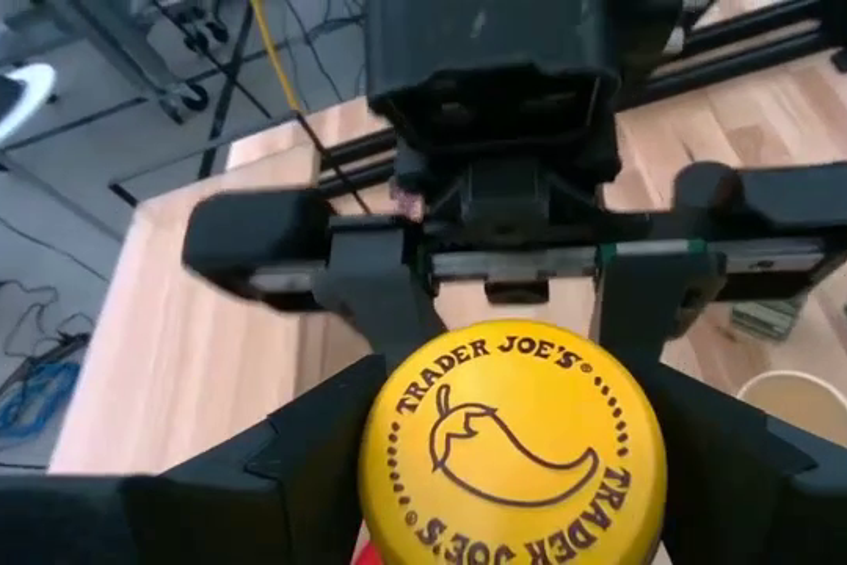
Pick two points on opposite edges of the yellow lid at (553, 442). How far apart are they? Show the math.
Physical span ≈ 4.7 cm
Opposite edges: (363, 442), (662, 442)
Apparent span = 662 − 363 = 299 px
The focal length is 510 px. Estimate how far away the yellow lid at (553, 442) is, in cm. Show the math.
Depth = focal length × physical span ÷ apparent span = 510 × 4.7 ÷ 299 = 8.0 cm
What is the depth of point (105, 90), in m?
2.835
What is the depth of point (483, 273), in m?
0.151
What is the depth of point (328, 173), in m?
0.650
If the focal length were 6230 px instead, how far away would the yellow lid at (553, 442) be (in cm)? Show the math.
Depth = focal length × physical span ÷ apparent span = 6230 × 4.7 ÷ 299 = 97.9 cm
